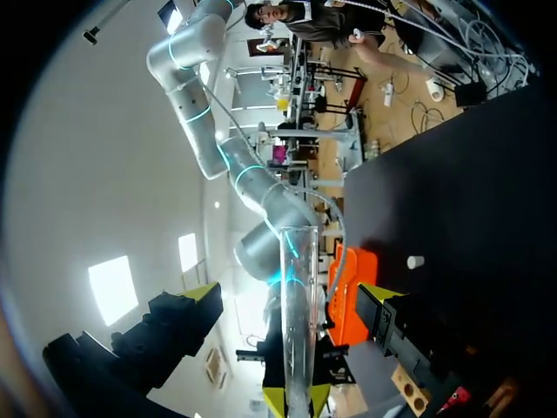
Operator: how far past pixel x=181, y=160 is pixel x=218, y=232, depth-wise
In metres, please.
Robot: 1.69 m
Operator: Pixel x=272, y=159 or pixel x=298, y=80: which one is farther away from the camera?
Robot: pixel x=272, y=159
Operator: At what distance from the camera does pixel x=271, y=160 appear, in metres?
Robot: 5.12 m
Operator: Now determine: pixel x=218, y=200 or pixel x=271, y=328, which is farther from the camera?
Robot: pixel x=218, y=200
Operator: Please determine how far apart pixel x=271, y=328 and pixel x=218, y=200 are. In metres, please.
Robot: 4.56 m
